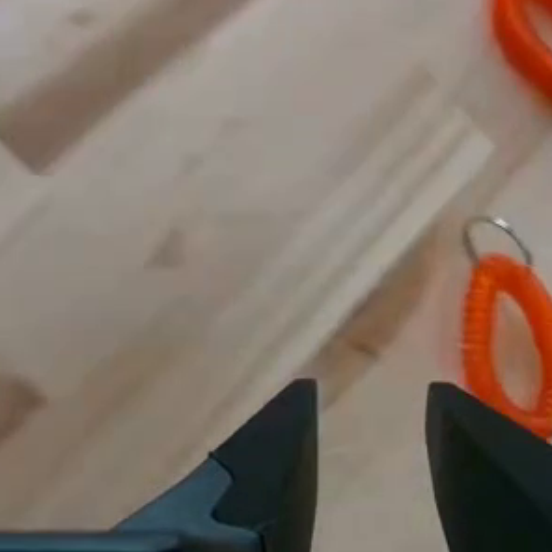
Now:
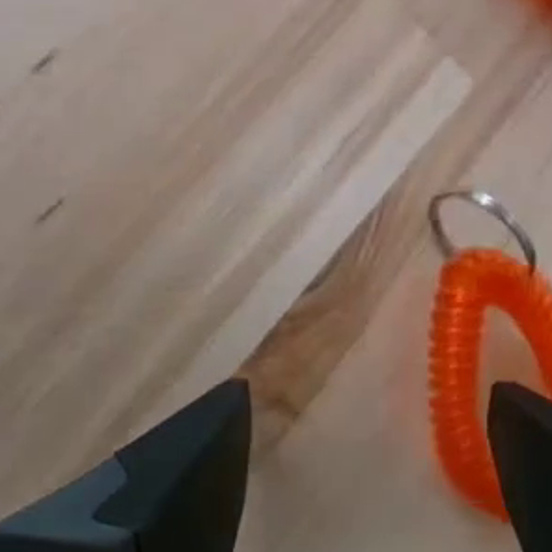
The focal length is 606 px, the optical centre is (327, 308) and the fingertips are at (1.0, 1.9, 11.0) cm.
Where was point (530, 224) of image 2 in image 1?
[530, 240]
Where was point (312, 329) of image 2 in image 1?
[388, 300]
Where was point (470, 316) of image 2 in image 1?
[489, 298]
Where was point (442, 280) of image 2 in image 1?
[472, 273]
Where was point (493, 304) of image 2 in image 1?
[504, 292]
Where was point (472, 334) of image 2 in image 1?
[490, 311]
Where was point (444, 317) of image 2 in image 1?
[472, 298]
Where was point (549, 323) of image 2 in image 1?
[540, 307]
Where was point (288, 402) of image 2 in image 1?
[370, 349]
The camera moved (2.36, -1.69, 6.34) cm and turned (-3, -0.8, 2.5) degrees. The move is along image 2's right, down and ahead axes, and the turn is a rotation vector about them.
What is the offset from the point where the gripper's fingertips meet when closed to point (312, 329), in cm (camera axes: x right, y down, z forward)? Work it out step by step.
In image 1: (388, 300)
Lens distortion: small
Corrected for the turn = (388, 300) rotated by (3, 0.8, -2.5) degrees = (396, 265)
Shift in x = 396 − 312 = 84 px
Pixels from centre = 396 − 327 = 69 px
Depth = (focal length × move right − pixels from centre × move ahead) ÷ shift = (606 × 2.36 − 69 × 6.34) ÷ 84 = (1430.16 − 437.46) ÷ 84 = 992.7 ÷ 84 = 11.8 cm
Right of the camera = (x − centre x) × depth ÷ focal length = (312 − 327) × 11.8 ÷ 606 = -0.3 cm
Down from the camera = (y − centre y) × depth ÷ focal length = (329 − 308) × 11.8 ÷ 606 = 0.4 cm
Offset = (right, down, depth) − fingertips = (-0.3, 0.4, 11.8) − (1.0, 1.9, 11.0) = (-1.3, -1.5, 0.8) cm
Between the fingers? maybe
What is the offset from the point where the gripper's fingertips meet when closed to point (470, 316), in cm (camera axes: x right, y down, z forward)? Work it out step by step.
In image 1: (489, 298)
Lens distortion: small
Corrected for the turn = (489, 298) rotated by (3, 0.8, -2.5) degrees = (497, 259)
Shift in y = 259 − 316 = -57 px
Pixels from centre = 259 − 308 = -49 px
Depth = (focal length × move down − pixels from centre × move ahead) ÷ shift = (606 × (-1.69) − (-49) × 6.34) ÷ (-57) = (-1024.14 − (-310.66)) ÷ (-57) = -713.48 ÷ (-57) = 12.5 cm
Right of the camera = (x − centre x) × depth ÷ focal length = (470 − 327) × 12.5 ÷ 606 = 2.9 cm
Down from the camera = (y − centre y) × depth ÷ focal length = (316 − 308) × 12.5 ÷ 606 = 0.2 cm
Offset = (right, down, depth) − fingertips = (2.9, 0.2, 12.5) − (1.0, 1.9, 11.0) = (1.9, -1.7, 1.5) cm
Between the fingers? no
